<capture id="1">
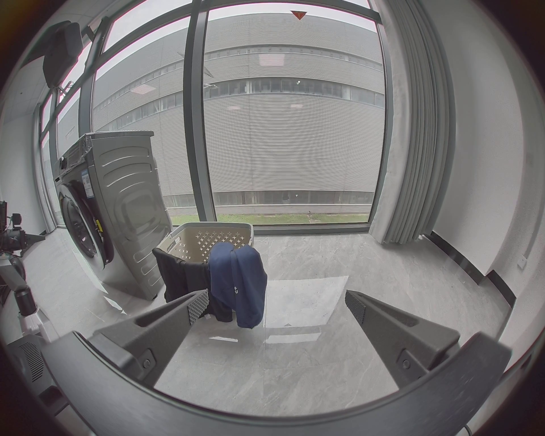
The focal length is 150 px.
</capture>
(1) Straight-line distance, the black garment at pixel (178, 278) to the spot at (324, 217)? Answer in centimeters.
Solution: 115.6 cm.
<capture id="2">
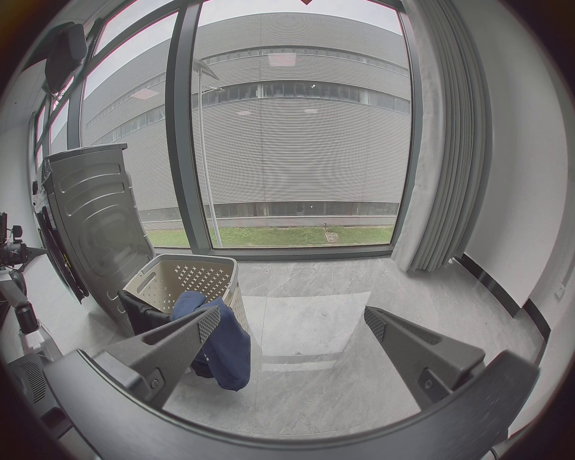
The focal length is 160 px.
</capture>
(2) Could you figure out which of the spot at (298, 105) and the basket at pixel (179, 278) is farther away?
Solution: The spot at (298, 105).
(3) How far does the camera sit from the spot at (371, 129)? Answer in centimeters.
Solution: 78.7 cm.
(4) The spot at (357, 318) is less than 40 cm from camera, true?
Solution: No.
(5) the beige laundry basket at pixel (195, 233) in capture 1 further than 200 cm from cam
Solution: No.
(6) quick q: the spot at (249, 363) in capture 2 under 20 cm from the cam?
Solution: No.
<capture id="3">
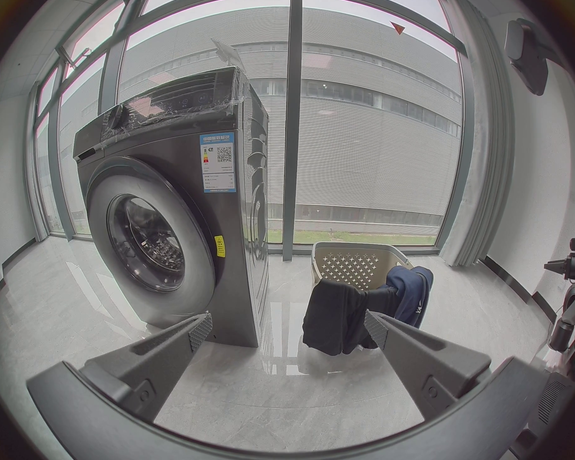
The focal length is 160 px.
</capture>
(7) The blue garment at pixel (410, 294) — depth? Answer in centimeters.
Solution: 40.3 cm.
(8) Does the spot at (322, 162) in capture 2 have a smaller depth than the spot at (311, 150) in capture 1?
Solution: Yes.
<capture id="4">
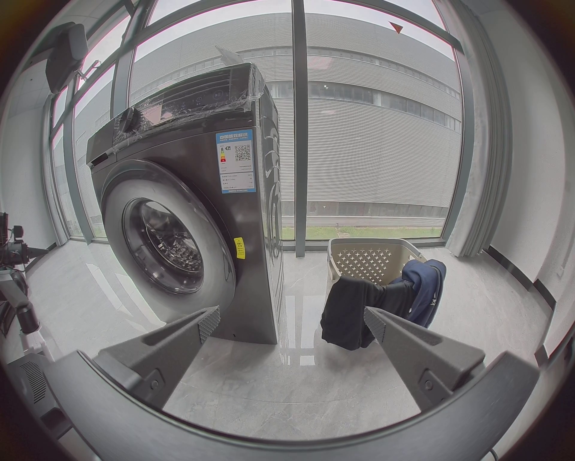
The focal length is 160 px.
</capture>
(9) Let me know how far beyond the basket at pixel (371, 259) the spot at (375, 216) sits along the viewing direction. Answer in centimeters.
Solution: 48.2 cm.
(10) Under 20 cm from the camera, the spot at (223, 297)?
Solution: No.
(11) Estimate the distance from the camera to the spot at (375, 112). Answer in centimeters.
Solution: 80.1 cm.
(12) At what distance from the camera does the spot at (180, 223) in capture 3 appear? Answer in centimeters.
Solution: 29.1 cm.
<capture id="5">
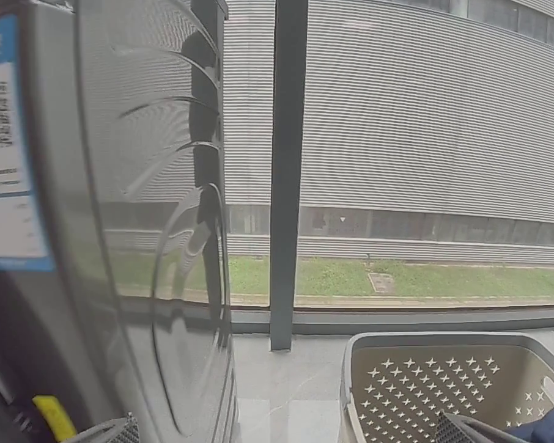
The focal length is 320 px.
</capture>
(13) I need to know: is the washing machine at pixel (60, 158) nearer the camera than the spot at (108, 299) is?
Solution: Yes.
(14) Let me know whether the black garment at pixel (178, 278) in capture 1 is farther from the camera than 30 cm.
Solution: Yes.
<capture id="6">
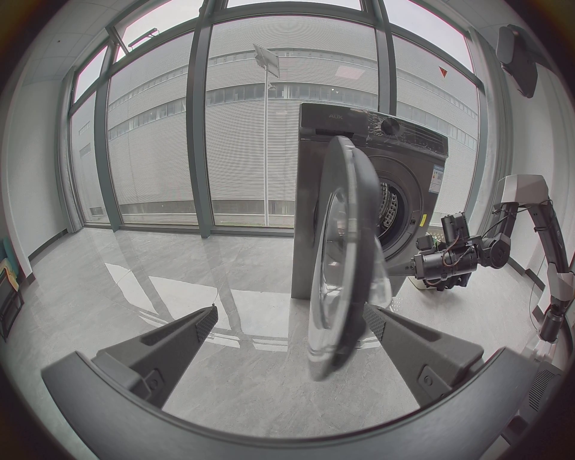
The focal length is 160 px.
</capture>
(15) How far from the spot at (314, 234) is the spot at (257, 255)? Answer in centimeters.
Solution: 65.0 cm.
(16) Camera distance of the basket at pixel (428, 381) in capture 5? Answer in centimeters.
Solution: 48.9 cm.
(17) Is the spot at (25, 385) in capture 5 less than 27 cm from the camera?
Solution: Yes.
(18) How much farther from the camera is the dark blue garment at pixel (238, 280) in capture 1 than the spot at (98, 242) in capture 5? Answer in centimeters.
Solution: 27.7 cm.
